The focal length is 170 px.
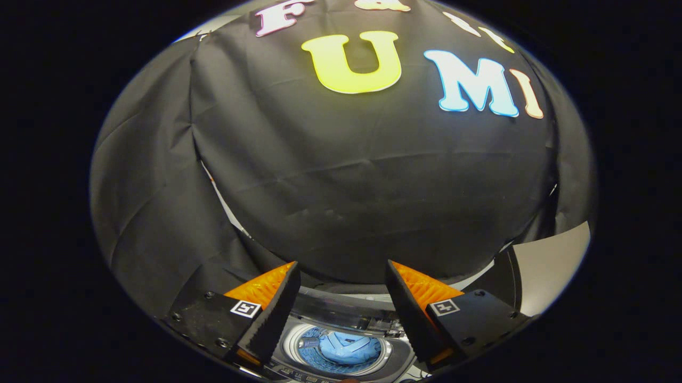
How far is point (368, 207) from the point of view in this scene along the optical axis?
0.717 meters

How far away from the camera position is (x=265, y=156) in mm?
571

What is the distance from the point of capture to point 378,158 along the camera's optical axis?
0.603 meters

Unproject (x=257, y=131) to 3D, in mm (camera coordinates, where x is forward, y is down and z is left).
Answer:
(515, -274, 311)

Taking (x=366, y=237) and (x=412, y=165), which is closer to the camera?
(x=412, y=165)

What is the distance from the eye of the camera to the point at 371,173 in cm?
63.7

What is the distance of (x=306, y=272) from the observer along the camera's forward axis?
0.912m

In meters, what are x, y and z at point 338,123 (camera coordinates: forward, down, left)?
(0.542, -0.293, 0.027)

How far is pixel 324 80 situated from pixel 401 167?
1.489 feet

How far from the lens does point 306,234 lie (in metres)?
0.770

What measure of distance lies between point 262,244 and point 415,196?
0.761 meters

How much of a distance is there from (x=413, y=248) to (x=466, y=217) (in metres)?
0.326

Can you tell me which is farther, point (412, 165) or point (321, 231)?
point (321, 231)

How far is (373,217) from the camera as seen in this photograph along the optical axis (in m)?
0.741

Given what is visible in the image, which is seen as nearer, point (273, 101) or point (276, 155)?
point (273, 101)

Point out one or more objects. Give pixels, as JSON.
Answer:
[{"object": "washing machine", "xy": [341, 367]}, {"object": "tub", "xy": [290, 346]}]

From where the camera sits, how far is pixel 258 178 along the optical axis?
23.82 inches

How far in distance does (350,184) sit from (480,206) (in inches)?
23.85
